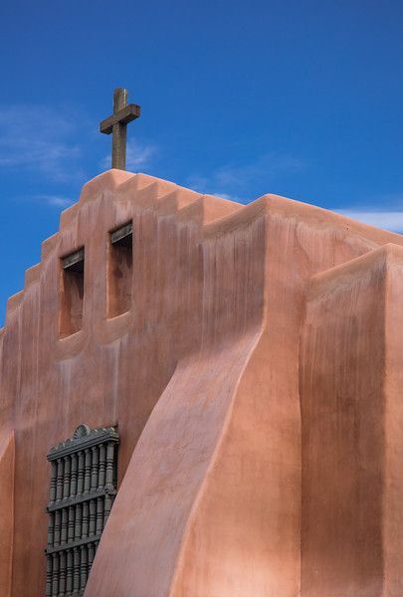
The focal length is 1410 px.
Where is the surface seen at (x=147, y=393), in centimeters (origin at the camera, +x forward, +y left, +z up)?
(1608, 61, -108)

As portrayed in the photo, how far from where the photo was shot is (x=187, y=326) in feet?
51.2

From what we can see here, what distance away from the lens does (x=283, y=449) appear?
558 inches

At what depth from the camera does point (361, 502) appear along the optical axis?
13281mm

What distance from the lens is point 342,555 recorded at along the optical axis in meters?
13.4

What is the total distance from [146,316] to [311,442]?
3.09 m

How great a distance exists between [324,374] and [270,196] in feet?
6.57

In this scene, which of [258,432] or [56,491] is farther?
[56,491]

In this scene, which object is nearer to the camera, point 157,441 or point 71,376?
point 157,441

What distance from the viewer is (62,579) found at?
16.7 metres

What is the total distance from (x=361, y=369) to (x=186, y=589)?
2.68m

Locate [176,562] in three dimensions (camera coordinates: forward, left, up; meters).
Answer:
(13.31, 0.23, -2.49)

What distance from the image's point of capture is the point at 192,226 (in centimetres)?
1588

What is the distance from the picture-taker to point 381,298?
44.8 feet

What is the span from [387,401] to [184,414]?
7.89ft

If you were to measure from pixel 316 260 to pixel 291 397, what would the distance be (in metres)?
1.54

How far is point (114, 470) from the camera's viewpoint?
16.3 meters

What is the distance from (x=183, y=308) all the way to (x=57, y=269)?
3188 millimetres

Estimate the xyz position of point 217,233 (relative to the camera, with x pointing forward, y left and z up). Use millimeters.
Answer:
(15453, -174, 712)

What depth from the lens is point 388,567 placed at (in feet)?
42.2
